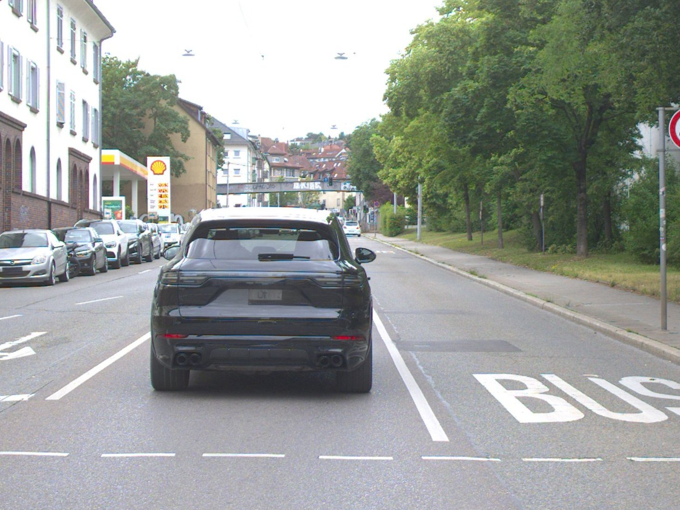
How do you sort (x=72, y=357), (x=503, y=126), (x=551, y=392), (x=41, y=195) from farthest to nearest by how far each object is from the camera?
1. (x=41, y=195)
2. (x=503, y=126)
3. (x=72, y=357)
4. (x=551, y=392)

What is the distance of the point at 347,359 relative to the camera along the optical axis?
13.3m

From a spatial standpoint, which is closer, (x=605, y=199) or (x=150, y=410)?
(x=150, y=410)

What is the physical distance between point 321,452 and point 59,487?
212cm

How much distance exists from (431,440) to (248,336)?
219 cm

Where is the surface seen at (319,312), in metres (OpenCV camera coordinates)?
(-0.17, 0.48, 13.40)

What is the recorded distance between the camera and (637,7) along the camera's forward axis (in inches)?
1001

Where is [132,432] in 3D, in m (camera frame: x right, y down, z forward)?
(-1.55, 1.31, 11.99)

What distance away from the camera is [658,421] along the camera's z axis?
1309 cm

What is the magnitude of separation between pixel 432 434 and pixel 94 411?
293 centimetres

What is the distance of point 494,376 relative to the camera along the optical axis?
16.7 m

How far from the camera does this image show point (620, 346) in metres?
21.0

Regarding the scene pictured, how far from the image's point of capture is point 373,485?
9.70 meters

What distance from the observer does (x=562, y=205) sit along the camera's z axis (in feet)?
187

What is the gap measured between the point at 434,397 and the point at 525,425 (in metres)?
1.99

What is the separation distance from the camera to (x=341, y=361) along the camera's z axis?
44.0ft

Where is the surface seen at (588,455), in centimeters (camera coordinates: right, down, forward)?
(172, 138, 1114)

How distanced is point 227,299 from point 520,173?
4476 cm

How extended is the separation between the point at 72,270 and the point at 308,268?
91.0 ft

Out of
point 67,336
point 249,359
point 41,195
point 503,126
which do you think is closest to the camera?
point 249,359

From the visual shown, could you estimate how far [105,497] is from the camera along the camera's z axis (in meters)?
9.18

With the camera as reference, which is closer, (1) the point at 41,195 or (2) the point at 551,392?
(2) the point at 551,392

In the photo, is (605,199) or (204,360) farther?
(605,199)
